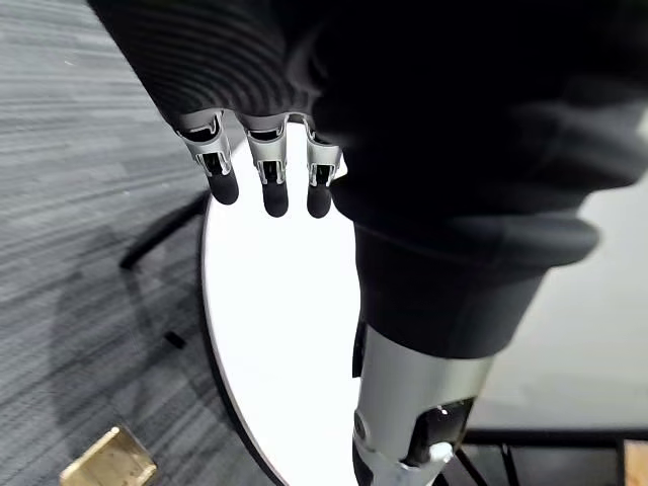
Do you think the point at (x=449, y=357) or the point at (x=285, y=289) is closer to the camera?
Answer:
the point at (x=449, y=357)
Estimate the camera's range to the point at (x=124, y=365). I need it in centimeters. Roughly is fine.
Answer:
approximately 59 centimetres
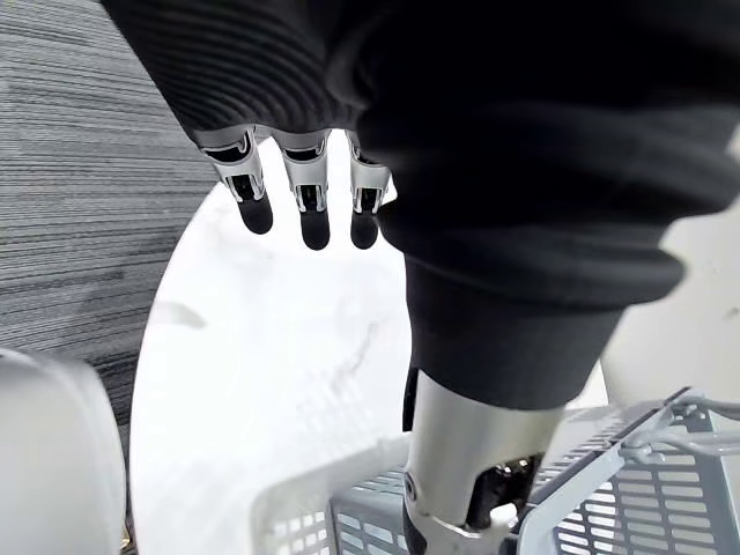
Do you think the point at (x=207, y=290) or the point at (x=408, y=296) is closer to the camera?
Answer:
the point at (x=408, y=296)
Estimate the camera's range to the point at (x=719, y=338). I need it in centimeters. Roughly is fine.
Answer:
approximately 59 centimetres
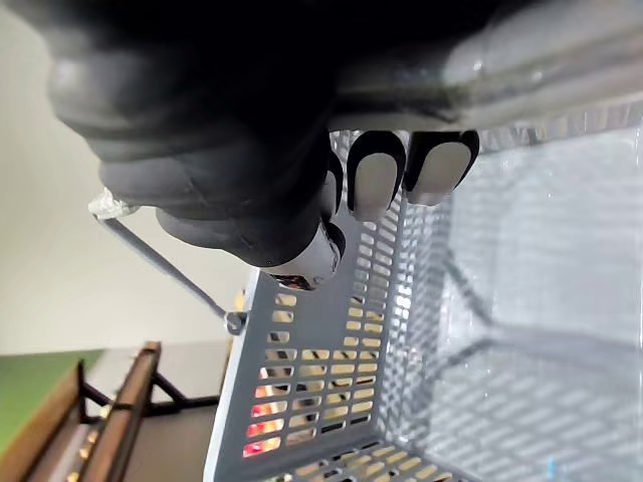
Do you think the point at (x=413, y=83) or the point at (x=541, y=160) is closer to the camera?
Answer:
the point at (x=413, y=83)
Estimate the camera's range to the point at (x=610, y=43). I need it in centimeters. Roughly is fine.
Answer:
approximately 5 centimetres
